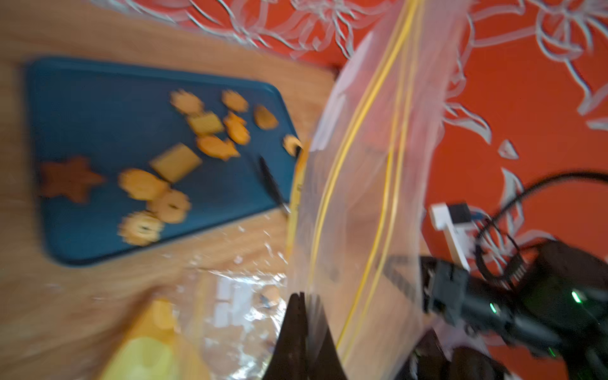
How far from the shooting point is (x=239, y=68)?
474 mm

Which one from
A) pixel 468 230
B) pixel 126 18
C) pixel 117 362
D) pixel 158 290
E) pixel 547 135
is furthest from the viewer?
pixel 547 135

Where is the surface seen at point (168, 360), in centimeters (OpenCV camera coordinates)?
(-15.0, 17.9, 22.9)

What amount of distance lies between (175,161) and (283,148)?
0.663 ft

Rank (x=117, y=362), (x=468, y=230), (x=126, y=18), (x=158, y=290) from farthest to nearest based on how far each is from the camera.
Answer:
(x=126, y=18) → (x=468, y=230) → (x=158, y=290) → (x=117, y=362)

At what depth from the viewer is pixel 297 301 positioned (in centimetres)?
8.7

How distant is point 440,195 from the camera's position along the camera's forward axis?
0.678 metres

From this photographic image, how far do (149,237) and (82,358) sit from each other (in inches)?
4.66

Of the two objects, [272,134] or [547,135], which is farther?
[547,135]

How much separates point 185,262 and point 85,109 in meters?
0.234

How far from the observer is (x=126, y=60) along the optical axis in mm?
344

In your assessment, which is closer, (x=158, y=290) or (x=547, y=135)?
(x=158, y=290)

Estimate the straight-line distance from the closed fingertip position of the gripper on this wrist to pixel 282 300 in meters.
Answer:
0.276

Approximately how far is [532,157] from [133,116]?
81.8cm

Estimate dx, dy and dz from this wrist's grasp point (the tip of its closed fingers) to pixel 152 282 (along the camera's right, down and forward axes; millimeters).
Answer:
(-192, 64, 167)

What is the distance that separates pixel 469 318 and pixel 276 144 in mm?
395

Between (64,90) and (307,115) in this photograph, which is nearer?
(64,90)

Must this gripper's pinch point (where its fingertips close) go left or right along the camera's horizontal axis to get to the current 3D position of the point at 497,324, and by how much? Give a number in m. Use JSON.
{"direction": "right", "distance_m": 0.222}

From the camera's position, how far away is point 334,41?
2.087ft

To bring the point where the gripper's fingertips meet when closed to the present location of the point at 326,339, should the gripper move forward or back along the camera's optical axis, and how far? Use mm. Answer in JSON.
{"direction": "back", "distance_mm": 26}

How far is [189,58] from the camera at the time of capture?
0.411 m

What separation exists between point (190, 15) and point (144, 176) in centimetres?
35.7

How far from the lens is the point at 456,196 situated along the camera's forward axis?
0.643 m

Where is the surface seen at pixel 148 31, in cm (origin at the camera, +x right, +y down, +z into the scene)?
(-28.9, -25.7, 38.4)

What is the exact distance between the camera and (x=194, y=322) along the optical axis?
26.9 cm

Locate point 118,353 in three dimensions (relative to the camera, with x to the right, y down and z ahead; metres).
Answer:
(-0.185, 0.156, 0.209)

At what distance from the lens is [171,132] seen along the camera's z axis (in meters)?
0.334
